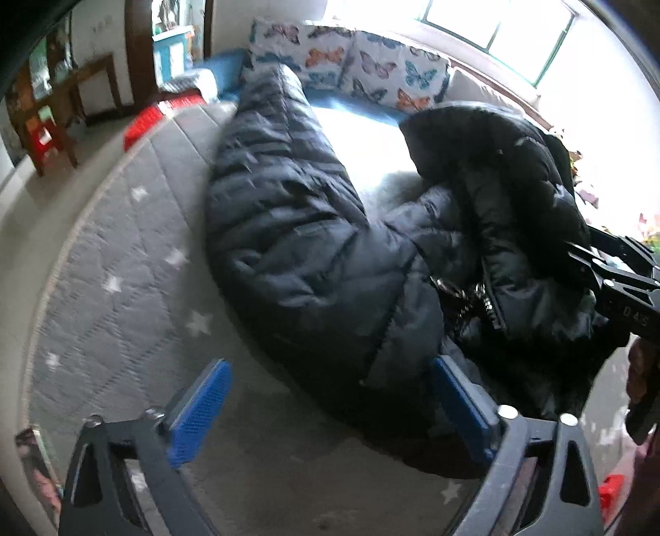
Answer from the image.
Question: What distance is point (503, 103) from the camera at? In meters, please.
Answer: 1.149m

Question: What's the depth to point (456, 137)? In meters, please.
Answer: 0.229m

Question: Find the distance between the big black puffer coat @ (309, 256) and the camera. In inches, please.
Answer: 6.3in

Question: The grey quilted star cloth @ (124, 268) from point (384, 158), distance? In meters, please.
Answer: 0.399m

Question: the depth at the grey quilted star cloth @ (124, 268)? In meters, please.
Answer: 0.211m

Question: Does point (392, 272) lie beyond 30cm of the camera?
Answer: No

